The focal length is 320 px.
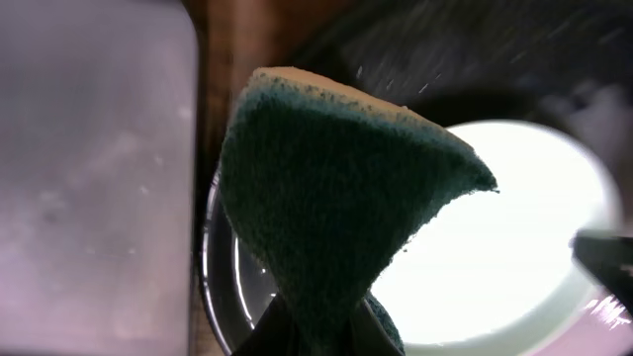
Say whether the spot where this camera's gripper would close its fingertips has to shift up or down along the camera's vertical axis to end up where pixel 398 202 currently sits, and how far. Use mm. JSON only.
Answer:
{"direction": "up", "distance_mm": 28}

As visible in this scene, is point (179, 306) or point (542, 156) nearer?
point (542, 156)

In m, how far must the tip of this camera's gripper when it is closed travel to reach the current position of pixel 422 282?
0.148

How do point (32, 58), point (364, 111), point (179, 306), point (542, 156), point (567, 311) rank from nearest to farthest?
point (364, 111), point (32, 58), point (542, 156), point (179, 306), point (567, 311)

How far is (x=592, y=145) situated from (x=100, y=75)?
27.7 cm

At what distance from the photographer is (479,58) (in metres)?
0.166

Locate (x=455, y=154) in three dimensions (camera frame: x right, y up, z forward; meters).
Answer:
(0.032, 0.006, 0.075)

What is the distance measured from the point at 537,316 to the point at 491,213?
103 mm

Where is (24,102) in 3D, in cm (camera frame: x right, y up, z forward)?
(-15.1, 3.9, 16.3)

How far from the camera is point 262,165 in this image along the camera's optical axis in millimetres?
71

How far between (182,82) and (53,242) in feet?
0.426

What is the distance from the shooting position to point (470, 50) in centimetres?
16.5

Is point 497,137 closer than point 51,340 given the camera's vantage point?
Yes

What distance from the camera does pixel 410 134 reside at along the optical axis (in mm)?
72

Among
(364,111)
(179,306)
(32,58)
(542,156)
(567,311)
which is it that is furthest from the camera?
(567,311)

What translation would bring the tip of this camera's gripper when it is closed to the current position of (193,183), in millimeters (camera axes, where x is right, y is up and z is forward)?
(-71, 31, 89)

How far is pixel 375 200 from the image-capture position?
71 millimetres

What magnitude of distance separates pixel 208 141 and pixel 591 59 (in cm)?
21.1

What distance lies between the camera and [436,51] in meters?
0.164

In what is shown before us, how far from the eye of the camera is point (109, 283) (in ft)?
0.676

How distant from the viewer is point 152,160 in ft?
0.584

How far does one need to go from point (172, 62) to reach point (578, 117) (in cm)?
22.4

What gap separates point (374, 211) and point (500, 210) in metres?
0.167

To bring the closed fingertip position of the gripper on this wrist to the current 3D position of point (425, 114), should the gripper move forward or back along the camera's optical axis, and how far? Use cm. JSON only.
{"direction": "forward", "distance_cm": 8.1}

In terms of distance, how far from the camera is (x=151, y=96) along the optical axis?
16.5 cm

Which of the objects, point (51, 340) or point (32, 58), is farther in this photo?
point (51, 340)

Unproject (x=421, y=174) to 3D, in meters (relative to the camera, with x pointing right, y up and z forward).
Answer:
(0.023, 0.001, 0.073)
